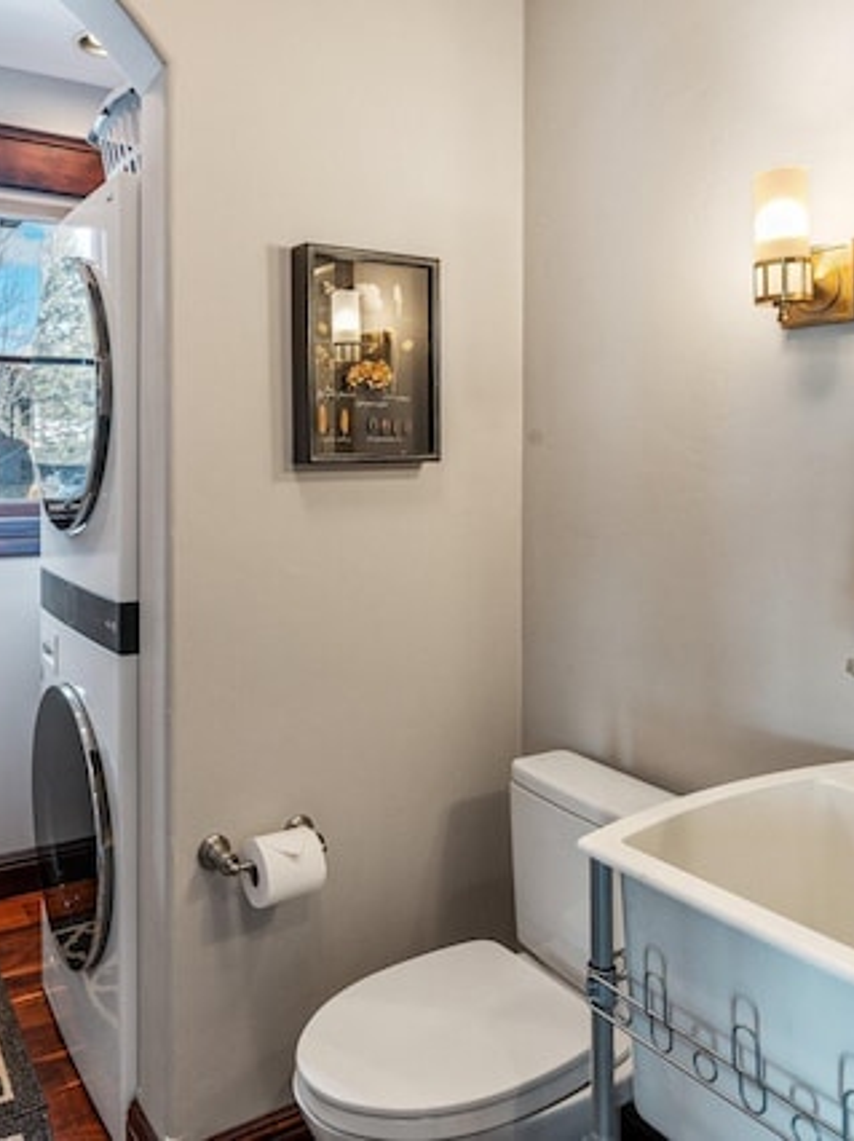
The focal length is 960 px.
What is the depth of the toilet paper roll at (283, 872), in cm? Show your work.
Edge pixels: (240, 876), (326, 876)
Actual span ≈ 15.0 cm
Apparent span = 326 − 240 = 86 px
Distance = focal length × actual span / apparent span = 960 × 15.0 / 86 = 167.4 cm
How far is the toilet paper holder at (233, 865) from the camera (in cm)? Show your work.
Edge pixels: (200, 866), (324, 837)
Actual span ≈ 22.4 cm
Apparent span = √((324 − 200)² + (866 − 837)²) = 127 px
Distance = focal length × actual span / apparent span = 960 × 22.4 / 127 = 169.3 cm
